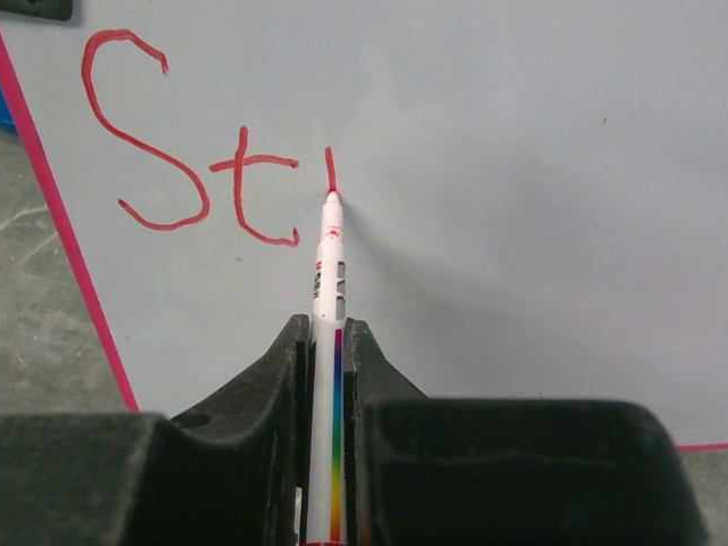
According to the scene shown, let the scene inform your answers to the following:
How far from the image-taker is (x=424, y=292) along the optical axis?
233 mm

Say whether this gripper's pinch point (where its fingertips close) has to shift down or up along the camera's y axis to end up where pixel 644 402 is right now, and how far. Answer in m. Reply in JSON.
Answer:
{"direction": "down", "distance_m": 0.063}

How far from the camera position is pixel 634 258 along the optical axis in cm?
23.1

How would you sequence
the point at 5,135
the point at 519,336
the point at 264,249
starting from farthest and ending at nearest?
1. the point at 5,135
2. the point at 519,336
3. the point at 264,249

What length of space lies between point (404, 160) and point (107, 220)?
0.392ft

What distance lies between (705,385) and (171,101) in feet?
1.099

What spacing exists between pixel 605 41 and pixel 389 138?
0.257 feet

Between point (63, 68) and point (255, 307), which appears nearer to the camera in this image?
point (63, 68)

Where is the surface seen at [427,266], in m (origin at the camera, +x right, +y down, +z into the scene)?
(0.028, -0.003, 0.223)

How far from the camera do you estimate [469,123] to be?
0.589 ft

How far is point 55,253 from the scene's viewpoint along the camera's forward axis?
35.0 centimetres

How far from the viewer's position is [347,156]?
18.4 centimetres

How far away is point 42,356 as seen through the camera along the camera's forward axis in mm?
334

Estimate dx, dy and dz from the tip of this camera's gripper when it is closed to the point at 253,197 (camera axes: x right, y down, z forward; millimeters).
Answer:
(-34, -48, 43)

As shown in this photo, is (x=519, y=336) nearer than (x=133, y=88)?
No

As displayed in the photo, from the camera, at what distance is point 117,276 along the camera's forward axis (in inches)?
8.33

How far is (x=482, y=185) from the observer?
19.8 cm

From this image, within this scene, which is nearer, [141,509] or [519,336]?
[141,509]

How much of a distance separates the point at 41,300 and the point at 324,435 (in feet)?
1.047

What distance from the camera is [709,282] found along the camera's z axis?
0.245m

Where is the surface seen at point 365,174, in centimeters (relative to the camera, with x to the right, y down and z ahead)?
(0.1, -3.8, 19.0)

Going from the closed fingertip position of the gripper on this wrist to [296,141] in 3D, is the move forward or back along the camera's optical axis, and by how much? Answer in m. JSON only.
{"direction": "forward", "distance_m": 0.030}

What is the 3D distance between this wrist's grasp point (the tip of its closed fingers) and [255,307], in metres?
0.091

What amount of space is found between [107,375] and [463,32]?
1.029 ft

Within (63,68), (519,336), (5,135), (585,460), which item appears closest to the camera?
(585,460)

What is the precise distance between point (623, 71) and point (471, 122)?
0.054 m

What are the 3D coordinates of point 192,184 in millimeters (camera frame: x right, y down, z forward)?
(-65, -34, 186)
